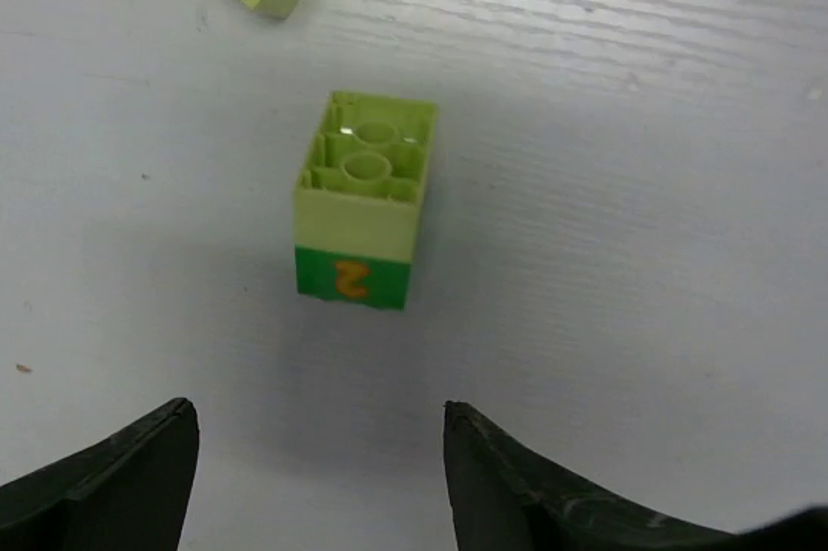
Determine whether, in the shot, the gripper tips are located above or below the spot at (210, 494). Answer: above
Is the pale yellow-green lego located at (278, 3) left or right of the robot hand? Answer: left
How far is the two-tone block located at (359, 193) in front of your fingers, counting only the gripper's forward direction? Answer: approx. 42 mm
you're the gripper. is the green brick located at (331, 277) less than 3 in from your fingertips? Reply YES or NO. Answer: YES
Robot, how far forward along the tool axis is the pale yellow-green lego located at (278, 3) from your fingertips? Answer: approx. 84 mm
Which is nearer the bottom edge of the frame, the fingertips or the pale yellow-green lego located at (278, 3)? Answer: the fingertips
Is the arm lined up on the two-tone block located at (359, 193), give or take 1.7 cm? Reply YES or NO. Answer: NO
